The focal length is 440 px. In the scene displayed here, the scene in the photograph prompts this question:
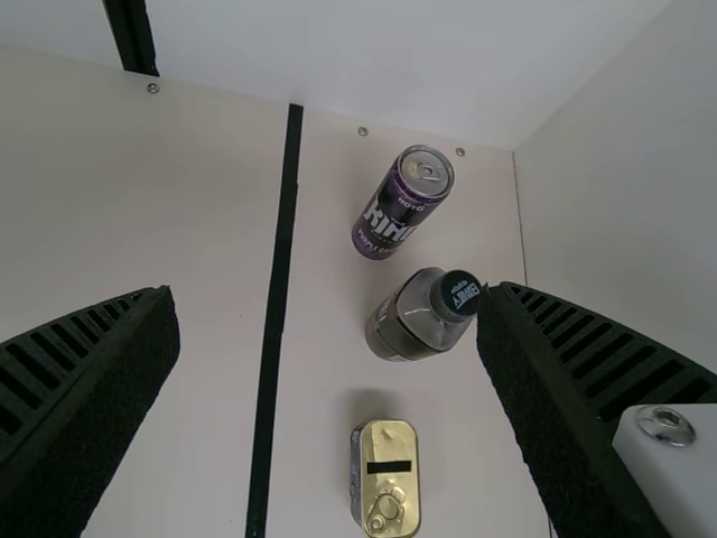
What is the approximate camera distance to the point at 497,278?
561 millimetres

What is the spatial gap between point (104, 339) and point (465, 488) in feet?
1.515

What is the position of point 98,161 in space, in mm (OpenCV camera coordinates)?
(-280, -114, 467)

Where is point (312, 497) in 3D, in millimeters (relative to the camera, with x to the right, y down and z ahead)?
(-45, 218, 417)

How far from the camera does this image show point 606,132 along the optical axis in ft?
1.554

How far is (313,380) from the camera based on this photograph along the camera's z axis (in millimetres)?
453

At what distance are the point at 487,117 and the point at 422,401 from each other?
36.9cm

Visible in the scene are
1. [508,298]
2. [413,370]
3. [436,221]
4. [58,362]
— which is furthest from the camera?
[436,221]

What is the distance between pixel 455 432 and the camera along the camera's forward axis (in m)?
0.477

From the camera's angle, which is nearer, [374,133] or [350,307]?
[350,307]

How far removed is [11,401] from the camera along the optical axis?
0.068m

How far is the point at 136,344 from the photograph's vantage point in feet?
0.292

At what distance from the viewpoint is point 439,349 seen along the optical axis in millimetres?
374

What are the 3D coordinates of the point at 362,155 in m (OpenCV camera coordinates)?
(0.004, -0.145, 0.564)

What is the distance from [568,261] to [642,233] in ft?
0.319

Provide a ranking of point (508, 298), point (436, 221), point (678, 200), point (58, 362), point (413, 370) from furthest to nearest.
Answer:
point (436, 221) > point (413, 370) > point (678, 200) > point (508, 298) > point (58, 362)

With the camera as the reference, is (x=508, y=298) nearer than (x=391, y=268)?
Yes

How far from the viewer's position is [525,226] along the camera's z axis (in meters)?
0.590

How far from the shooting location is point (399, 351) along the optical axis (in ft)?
1.360

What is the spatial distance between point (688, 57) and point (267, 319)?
46.7 cm

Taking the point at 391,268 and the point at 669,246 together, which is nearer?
the point at 669,246

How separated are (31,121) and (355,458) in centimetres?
48.4

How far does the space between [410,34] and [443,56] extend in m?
0.048
